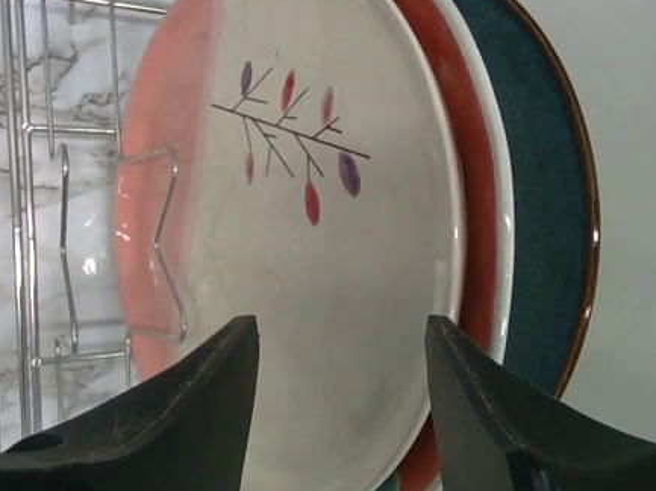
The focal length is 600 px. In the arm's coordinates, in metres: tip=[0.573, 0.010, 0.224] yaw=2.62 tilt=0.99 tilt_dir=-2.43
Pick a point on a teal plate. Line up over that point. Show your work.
Teal plate: pixel (553, 173)
Going straight down, the gripper lands at: (262, 316)
Gap right in the image ≈ 0.065 m
Gap up in the image ≈ 0.043 m
Image right, in the arm's axes = (cos(yaw), sin(yaw)) = (cos(2.62), sin(2.62)) = (-0.867, 0.498)
Image up, in the arm's axes = (-sin(yaw), cos(yaw)) = (-0.498, -0.867)
Move = gap right × image right + gap up × image up = 0.065 × (-0.867, 0.498) + 0.043 × (-0.498, -0.867) = (-0.078, -0.005) m
Target = tip + move = (0.573, 0.010) + (-0.078, -0.005) = (0.495, 0.005) m
Distance to move = √((-0.078)² + (-0.005)²) = 0.078 m
Lined up before moving (within 0.02 m)? 0.078 ≥ 0.02, so no
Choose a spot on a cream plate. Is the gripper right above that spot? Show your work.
Cream plate: pixel (315, 220)
Going straight down, the gripper lands at: (262, 316)
Gap right in the image ≈ 0.011 m
Gap up in the image ≈ 0.032 m
Image right, in the arm's axes = (cos(yaw), sin(yaw)) = (cos(2.62), sin(2.62)) = (-0.867, 0.498)
Image up, in the arm's axes = (-sin(yaw), cos(yaw)) = (-0.498, -0.867)
Move = gap right × image right + gap up × image up = 0.011 × (-0.867, 0.498) + 0.032 × (-0.498, -0.867) = (-0.025, -0.022) m
Target = tip + move = (0.573, 0.010) + (-0.025, -0.022) = (0.548, -0.012) m
Distance to move = √((-0.025)² + (-0.022)²) = 0.033 m
Lined up (within 0.02 m)? 0.033 ≥ 0.02, so no
